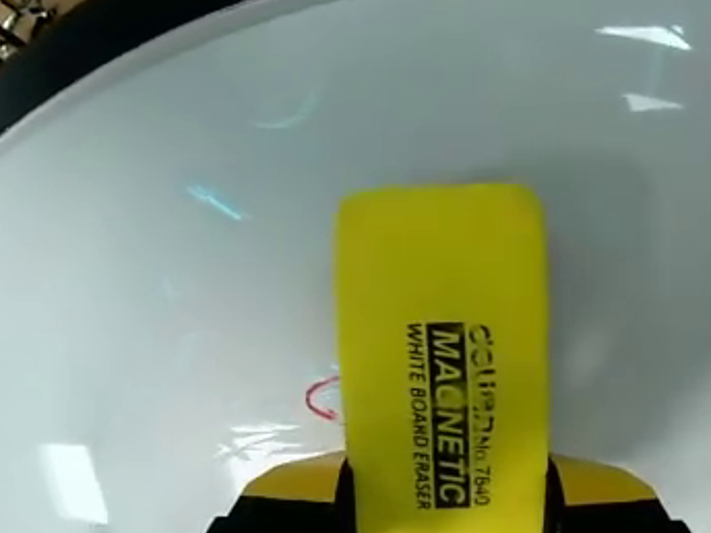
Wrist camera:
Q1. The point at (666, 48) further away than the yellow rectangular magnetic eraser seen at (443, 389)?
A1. yes

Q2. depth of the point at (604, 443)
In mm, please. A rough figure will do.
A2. about 105 millimetres

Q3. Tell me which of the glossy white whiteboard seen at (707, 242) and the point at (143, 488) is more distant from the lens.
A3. the point at (143, 488)

